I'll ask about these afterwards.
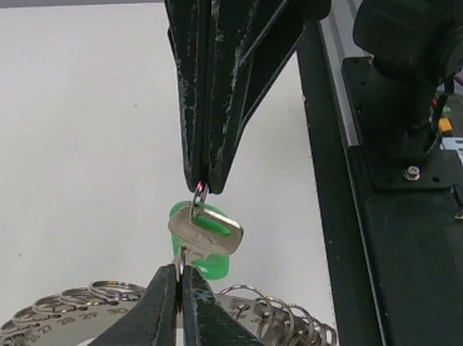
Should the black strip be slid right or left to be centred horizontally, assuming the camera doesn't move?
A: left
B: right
A
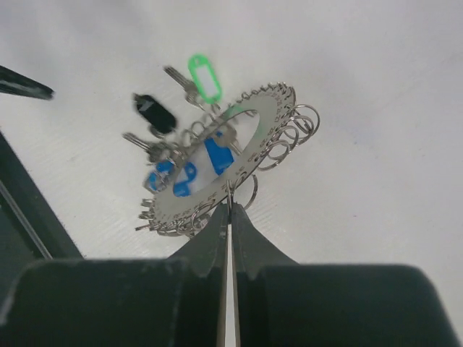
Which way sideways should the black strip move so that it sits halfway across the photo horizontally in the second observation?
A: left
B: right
B
